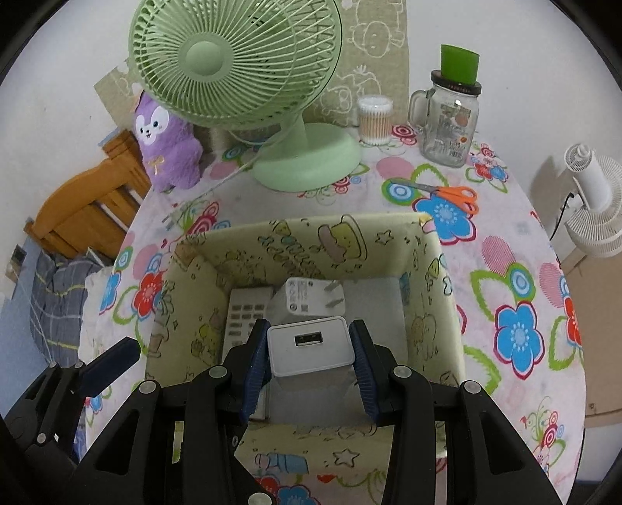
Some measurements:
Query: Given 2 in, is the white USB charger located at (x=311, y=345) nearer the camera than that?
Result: no
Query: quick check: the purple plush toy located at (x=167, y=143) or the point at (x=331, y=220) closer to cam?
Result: the point at (x=331, y=220)
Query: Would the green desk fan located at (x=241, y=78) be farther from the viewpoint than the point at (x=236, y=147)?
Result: no
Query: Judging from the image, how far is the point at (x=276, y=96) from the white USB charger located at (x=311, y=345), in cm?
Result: around 20.5 cm
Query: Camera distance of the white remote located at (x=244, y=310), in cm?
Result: around 21.3 cm
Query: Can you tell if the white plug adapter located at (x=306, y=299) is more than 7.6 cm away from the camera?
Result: yes
